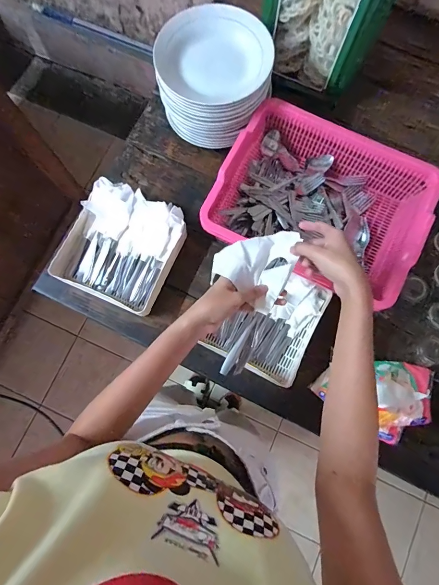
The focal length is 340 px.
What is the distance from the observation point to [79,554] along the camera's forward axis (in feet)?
0.613

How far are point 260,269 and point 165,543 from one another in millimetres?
341

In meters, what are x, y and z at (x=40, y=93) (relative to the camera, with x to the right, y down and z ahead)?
(-0.914, -1.017, 1.723)

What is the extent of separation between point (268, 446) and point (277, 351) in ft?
2.495

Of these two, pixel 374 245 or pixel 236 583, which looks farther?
pixel 374 245

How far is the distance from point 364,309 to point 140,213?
1.570ft

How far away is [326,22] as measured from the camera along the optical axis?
2.193 ft

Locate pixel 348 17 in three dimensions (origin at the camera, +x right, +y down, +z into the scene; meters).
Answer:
(0.242, -0.516, 0.632)

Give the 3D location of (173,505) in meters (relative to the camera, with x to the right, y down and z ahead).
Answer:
(-0.032, 0.150, 0.237)

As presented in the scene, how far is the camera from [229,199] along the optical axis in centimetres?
70.2

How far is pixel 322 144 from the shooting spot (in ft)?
2.470

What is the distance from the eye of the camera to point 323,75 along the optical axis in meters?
0.759

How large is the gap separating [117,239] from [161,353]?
35.7 centimetres

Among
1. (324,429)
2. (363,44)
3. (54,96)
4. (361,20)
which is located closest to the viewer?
(324,429)

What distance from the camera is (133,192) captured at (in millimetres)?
679

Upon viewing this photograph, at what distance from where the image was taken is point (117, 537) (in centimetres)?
20.5

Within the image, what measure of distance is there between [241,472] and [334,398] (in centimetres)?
14.6

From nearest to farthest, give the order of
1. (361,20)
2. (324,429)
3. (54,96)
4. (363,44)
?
(324,429), (361,20), (363,44), (54,96)

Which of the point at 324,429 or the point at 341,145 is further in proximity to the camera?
the point at 341,145

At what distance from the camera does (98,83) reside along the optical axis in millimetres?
1697

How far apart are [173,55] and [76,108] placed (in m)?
1.391

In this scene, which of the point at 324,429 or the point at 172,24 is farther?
the point at 172,24

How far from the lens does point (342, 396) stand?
389 mm
